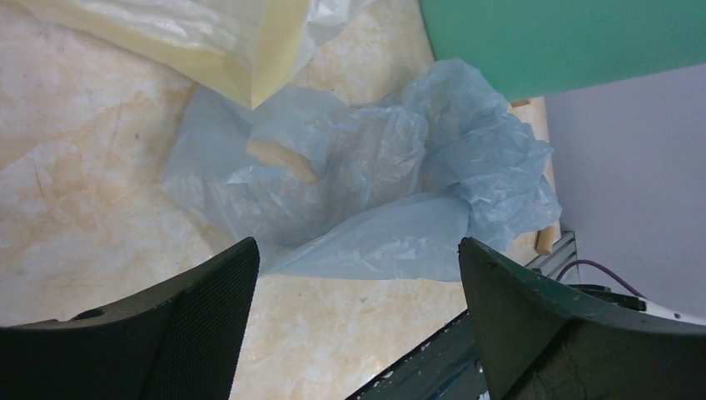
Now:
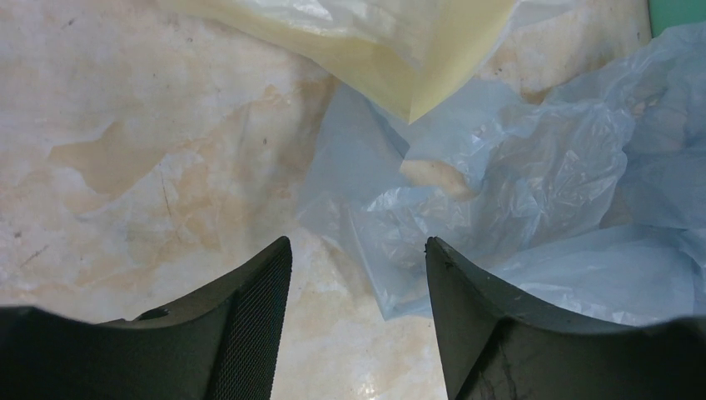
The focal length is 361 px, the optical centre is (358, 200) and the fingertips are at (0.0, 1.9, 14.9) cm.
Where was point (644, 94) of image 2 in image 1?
[438, 108]
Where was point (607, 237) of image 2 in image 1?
[415, 198]
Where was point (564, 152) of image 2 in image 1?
[380, 141]
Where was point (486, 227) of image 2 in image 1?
[332, 203]
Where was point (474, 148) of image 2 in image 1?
[313, 138]
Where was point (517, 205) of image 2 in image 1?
[352, 182]
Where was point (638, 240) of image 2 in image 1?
[436, 198]
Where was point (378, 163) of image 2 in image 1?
[231, 145]
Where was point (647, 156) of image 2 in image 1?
[442, 146]
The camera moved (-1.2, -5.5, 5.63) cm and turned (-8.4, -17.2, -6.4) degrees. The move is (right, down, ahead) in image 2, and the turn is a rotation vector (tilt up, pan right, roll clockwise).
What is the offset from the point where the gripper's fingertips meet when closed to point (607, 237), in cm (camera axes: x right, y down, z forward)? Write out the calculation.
Match in image 1: (415, 198)
Lens distortion: small
With the camera's turn undone = (415, 198) rotated by (8.4, 17.2, 6.4) degrees = (540, 155)
Shift in y = 155 - 237 = -82 px
Pixels from centre = 155 - 200 = -45 px
Depth = (focal length × move down - pixels from centre × move ahead) / shift = (361 × (-5.5) - (-45) × 5.63) / (-82) = (-1985.5 - (-253.35)) / (-82) = -1732.15 / (-82) = 21.1 cm
Right of the camera ≈ 14.7 cm
Down from the camera ≈ 2.2 cm
Offset = (right, down, depth) - fingertips = (14.7, 2.2, 21.1) - (0.0, 1.9, 14.9) = (14.7, 0.3, 6.2) cm
Would the fingertips close on that exact spot? no
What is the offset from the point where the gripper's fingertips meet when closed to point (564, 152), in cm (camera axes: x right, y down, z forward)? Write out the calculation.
Match in image 1: (380, 141)
Lens distortion: small
With the camera's turn undone = (380, 141) rotated by (8.4, 17.2, 6.4) degrees = (508, 88)
Shift in y = 88 - 152 = -64 px
Pixels from centre = 88 - 200 = -112 px
Depth = (focal length × move down - pixels from centre × move ahead) / shift = (361 × (-5.5) - (-112) × 5.63) / (-64) = (-1985.5 - (-630.56)) / (-64) = -1354.94 / (-64) = 21.2 cm
Right of the camera = (x - centre x) × depth / focal length = (564 - 358) × 21.2 / 361 = 12.1 cm
Down from the camera = (y - centre y) × depth / focal length = (152 - 200) × 21.2 / 361 = -2.8 cm
Offset = (right, down, depth) - fingertips = (12.1, -2.8, 21.2) - (0.0, 1.9, 14.9) = (12.1, -4.7, 6.3) cm
Would the fingertips close on that exact spot? no
